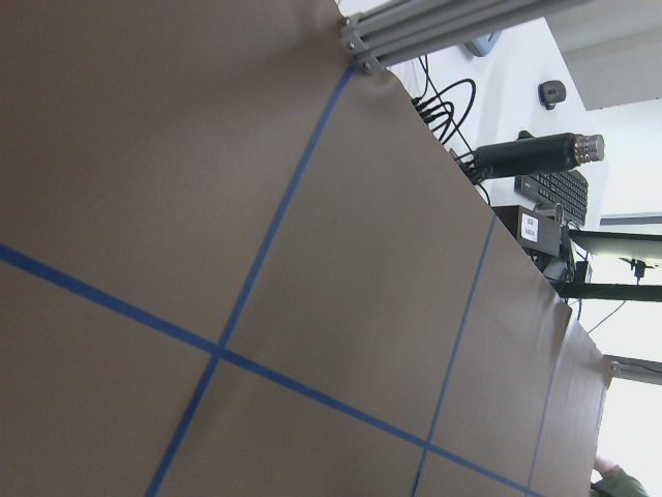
[request] dist point (385, 303) to point (456, 108)?
A. 26.6 cm
B. 14.4 cm
C. 7.8 cm
D. 49.1 cm
[reply] D.
[request] How far is point (234, 308) from where the picture was taken?
A. 71.4 cm
B. 45.6 cm
[reply] B.
[request] Is point (456, 108) in excess of 200 cm from the lens?
A. Yes
B. No
[reply] B.
[request] Compute the depth of point (451, 462) in camera coordinates.
A. 346.4 cm
B. 33.8 cm
C. 73.4 cm
D. 159.5 cm
[reply] C.
